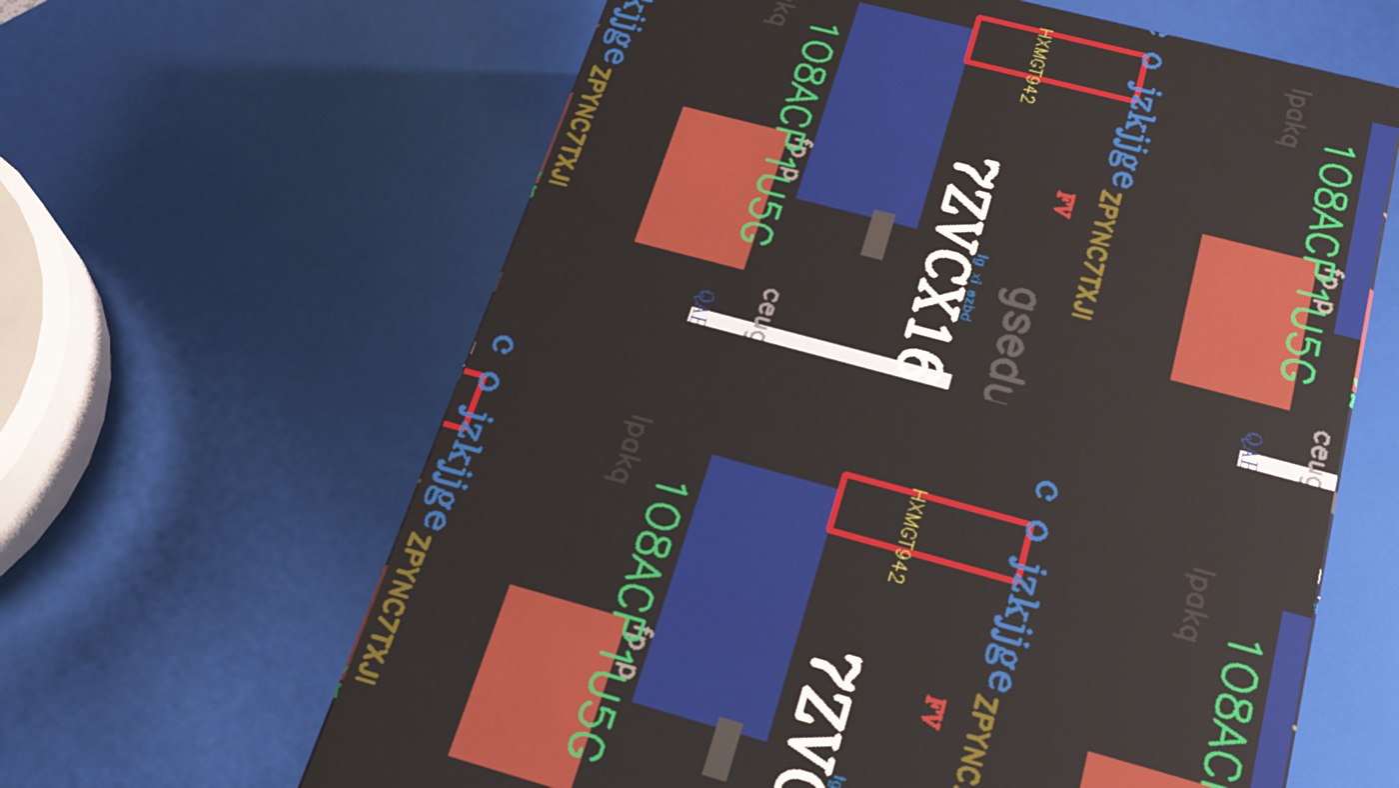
- deeper of the point at (1059, 1) and the point at (994, 345): the point at (1059, 1)
- deeper of the point at (469, 418) and the point at (415, 352): the point at (415, 352)
- deeper of the point at (1021, 84) and the point at (434, 200): the point at (434, 200)
